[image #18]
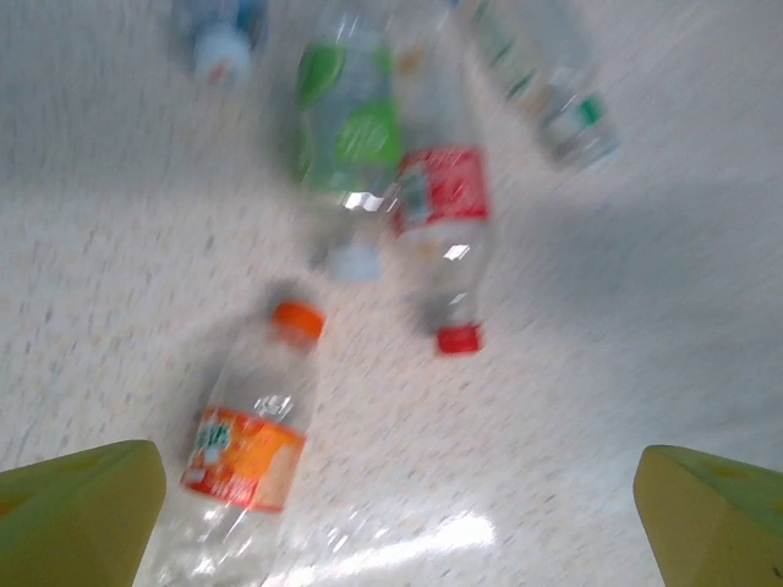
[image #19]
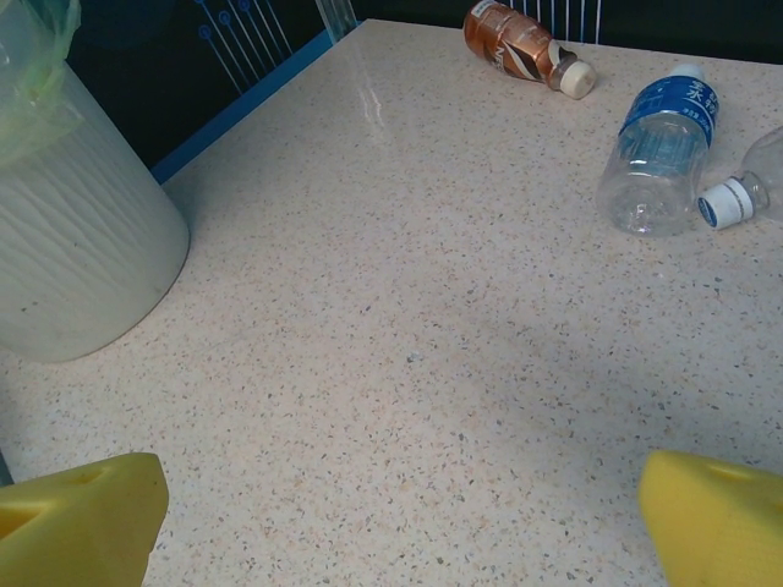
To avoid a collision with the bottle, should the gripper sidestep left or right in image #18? right
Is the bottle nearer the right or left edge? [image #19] right
